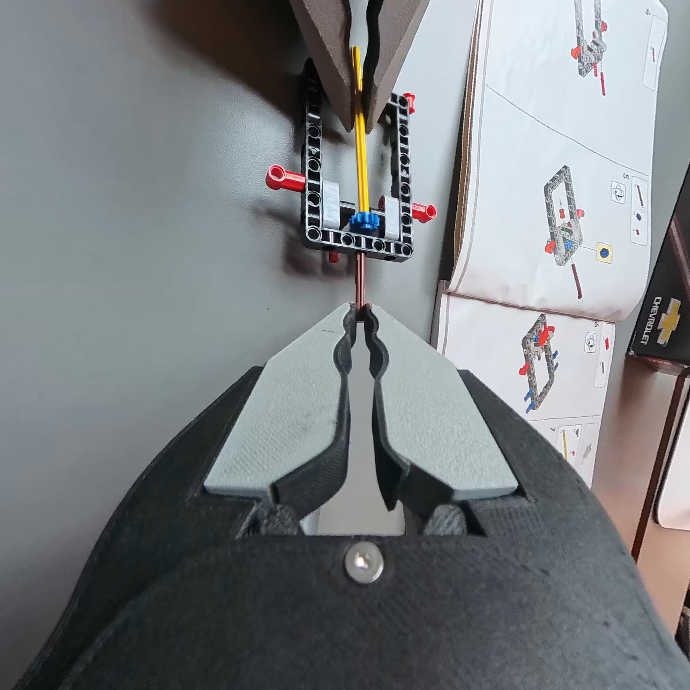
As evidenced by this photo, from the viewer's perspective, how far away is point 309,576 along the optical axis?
49 millimetres

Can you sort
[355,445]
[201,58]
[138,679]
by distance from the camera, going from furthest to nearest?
[355,445] > [201,58] > [138,679]

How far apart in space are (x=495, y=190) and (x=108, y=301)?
0.21 metres

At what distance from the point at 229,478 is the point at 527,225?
0.23m

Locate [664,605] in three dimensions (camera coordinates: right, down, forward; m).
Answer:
(0.396, 0.321, 0.389)

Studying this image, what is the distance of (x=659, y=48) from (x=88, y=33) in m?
0.40

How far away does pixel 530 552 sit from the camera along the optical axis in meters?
0.05

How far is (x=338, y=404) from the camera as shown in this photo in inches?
3.30

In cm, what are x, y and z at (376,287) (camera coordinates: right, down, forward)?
(1.9, -3.3, 18.6)

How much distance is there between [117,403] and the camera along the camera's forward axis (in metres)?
0.15

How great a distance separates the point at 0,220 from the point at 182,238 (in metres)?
0.06

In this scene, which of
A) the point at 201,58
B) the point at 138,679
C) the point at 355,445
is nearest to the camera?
the point at 138,679

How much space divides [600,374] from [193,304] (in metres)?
0.31

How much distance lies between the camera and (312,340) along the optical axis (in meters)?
0.11

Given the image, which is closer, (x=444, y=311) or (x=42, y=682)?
(x=42, y=682)

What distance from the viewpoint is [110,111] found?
0.13 meters

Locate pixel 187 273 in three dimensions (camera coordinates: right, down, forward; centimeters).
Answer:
(-7.0, -3.2, 15.0)

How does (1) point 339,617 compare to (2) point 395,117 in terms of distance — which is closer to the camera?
(1) point 339,617

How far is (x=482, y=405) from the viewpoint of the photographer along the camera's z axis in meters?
0.08

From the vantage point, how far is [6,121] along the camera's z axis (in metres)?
0.12

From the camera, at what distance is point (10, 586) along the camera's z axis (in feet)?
0.46

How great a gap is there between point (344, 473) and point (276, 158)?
0.15 metres
